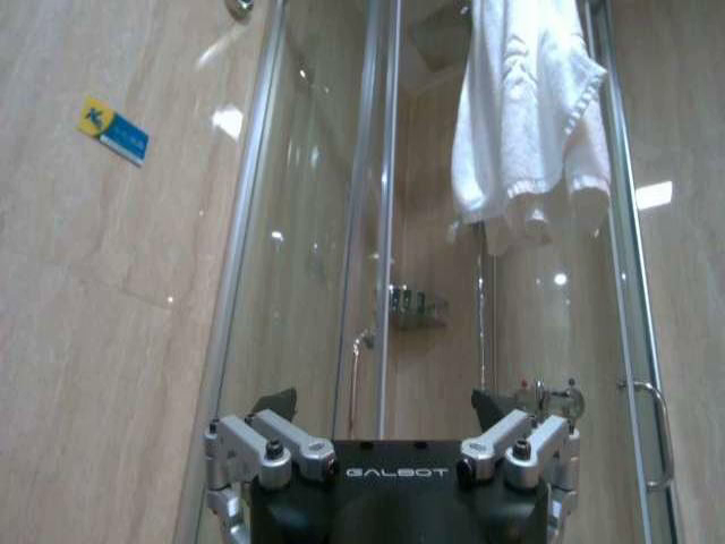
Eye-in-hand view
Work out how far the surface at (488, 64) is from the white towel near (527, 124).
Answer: About 16.1 centimeters, straight-line.
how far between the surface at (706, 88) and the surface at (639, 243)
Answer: ~65.5 centimeters
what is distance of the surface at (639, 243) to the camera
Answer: I'd estimate 81.7 centimeters.
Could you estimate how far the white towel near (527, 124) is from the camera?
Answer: 57.5 centimeters.
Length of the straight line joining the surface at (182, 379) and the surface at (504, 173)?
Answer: approx 72.9 centimeters
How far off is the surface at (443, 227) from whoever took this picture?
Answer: Somewhere near 157.8 centimeters.
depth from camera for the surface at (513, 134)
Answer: The surface at (513, 134) sits about 56.9 centimeters away.
